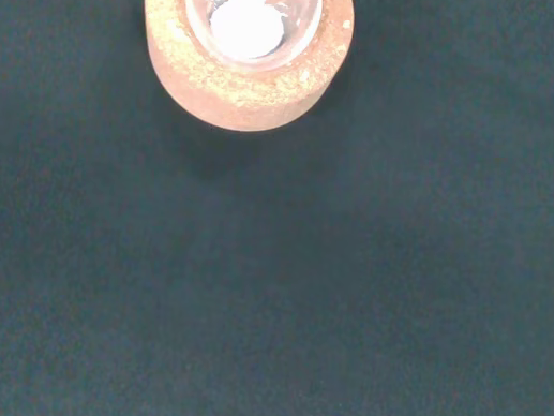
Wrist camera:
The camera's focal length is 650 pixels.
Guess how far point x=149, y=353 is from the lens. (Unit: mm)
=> about 242 millimetres
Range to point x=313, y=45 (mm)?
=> about 244 millimetres
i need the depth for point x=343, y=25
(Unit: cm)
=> about 24.8 centimetres
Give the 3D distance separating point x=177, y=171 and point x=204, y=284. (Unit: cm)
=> about 4.6 centimetres
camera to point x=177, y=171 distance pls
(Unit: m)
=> about 0.257 metres
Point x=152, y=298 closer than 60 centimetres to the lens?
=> yep
